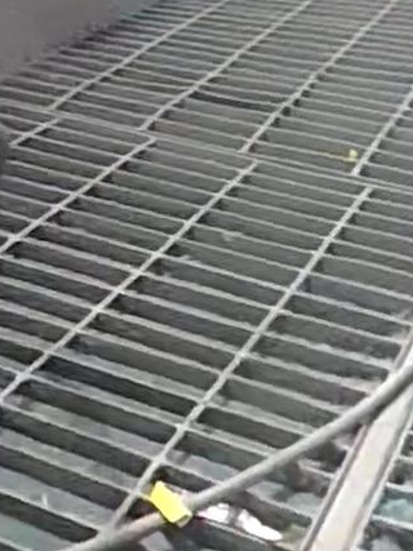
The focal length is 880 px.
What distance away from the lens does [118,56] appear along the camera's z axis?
66.87 inches

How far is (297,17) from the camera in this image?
6.316 ft

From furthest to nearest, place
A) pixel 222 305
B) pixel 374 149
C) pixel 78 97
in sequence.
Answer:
pixel 78 97 → pixel 374 149 → pixel 222 305

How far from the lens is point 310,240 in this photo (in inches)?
45.43

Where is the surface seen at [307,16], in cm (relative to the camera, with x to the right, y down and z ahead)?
(22.9, -58.9, 193.5)

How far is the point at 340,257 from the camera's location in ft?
3.707

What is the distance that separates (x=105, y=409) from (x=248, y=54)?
3.341ft

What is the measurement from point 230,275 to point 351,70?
2.335ft

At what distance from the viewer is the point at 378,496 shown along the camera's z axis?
0.792 m

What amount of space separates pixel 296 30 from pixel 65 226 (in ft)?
2.901

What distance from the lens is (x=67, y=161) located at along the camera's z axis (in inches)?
53.31

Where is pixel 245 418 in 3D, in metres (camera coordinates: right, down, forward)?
(0.040, 0.140, 0.891)

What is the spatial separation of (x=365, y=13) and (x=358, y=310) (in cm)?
105.8

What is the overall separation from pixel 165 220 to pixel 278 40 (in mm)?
736

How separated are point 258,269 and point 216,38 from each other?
2.840 feet

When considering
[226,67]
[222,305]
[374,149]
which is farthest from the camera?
[226,67]

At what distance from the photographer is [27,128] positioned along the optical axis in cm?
144.9

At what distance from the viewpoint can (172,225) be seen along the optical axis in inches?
47.25

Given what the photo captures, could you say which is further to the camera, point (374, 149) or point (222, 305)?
point (374, 149)

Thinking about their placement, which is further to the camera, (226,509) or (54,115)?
(54,115)

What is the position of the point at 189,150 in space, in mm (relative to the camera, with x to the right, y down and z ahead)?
(-28, -199, 1384)

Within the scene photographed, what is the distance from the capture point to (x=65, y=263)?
1.139 metres

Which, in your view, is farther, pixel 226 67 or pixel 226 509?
pixel 226 67
